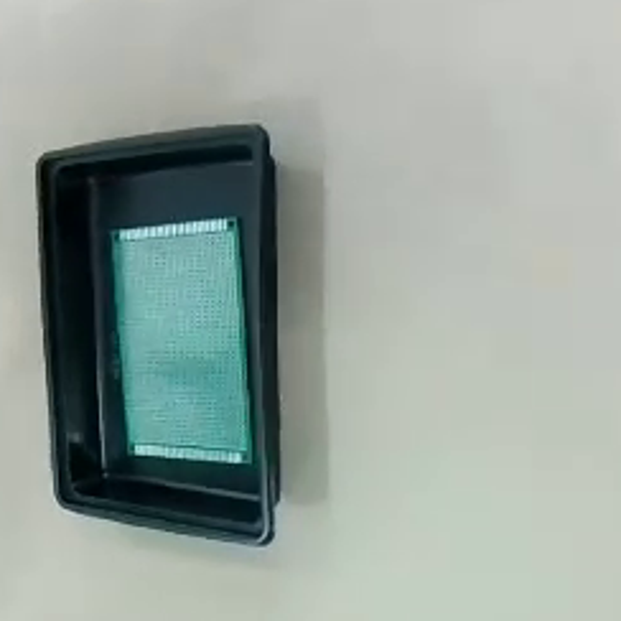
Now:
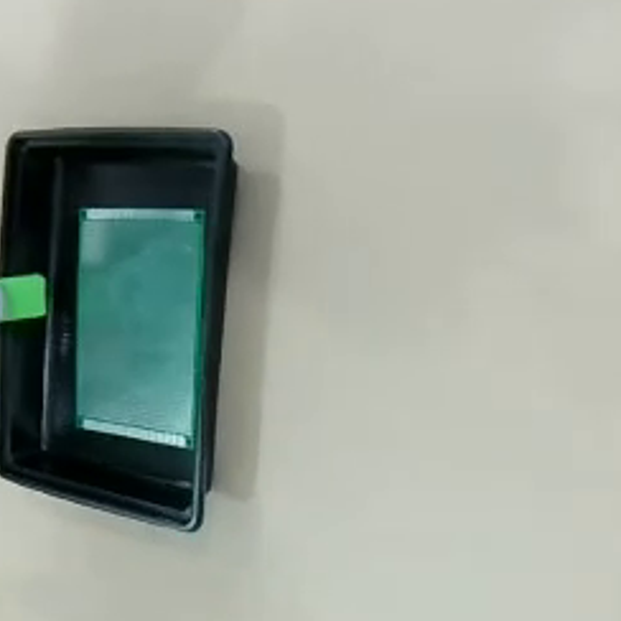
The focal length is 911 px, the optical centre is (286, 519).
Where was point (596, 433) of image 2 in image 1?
[619, 425]
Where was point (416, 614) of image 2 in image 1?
[448, 611]
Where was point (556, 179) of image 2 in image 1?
[566, 177]
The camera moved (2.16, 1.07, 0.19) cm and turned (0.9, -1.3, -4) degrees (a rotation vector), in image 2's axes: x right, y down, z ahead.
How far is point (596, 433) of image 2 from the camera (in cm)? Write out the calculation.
Same point in image 1: (619, 425)
Lens distortion: too large to triangulate
Depth by eye ≈ 34.0 cm
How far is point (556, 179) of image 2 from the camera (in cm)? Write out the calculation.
Same point in image 1: (566, 177)
Lens distortion: too large to triangulate
Depth by eye ≈ 32.4 cm
